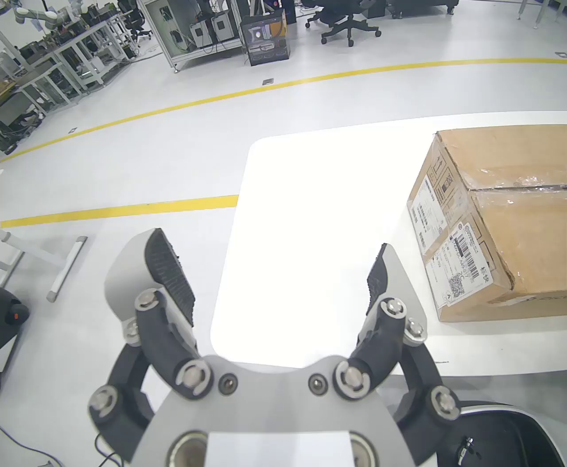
<question>Guess how far the spot at pixel (460, 22) is from the lens.
A) 87.0 in B) 141.4 in C) 230.0 in D) 53.5 in</question>
<answer>A</answer>
<question>i need the depth for the box located at (496, 221)
A) 3.4 in B) 8.3 in C) 5.3 in</question>
<answer>B</answer>
<question>Who's closer to the camera, the spot at pixel (114, 326) or the spot at pixel (392, 292)?
A) the spot at pixel (392, 292) B) the spot at pixel (114, 326)</question>
<answer>A</answer>
